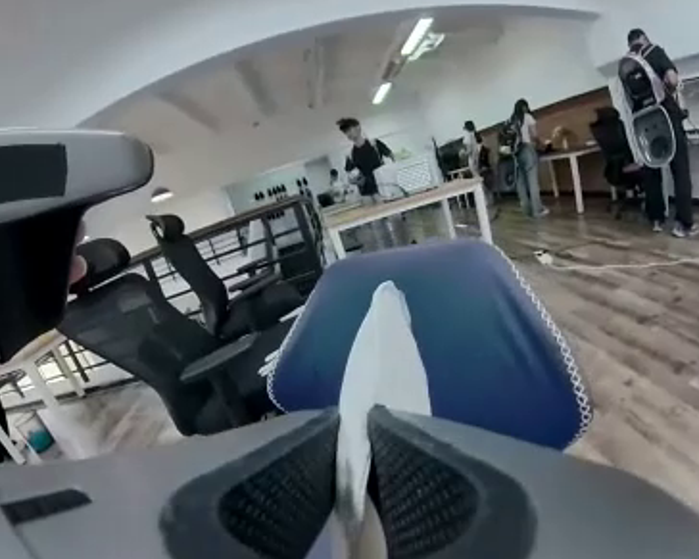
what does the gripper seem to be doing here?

holding a white cloth-like item

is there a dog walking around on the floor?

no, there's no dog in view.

Which is farther from the spot the photo was taken from, point (563,25) or the spot near (486,348)?

Point (563,25).

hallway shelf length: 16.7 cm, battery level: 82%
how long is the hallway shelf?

16.7 cm

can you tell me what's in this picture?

it's a wide view of a room with a wood-look floor, desks, black office chairs and several people, with a gripper up close pinching something white in front of a dark blue padded-looking surface.

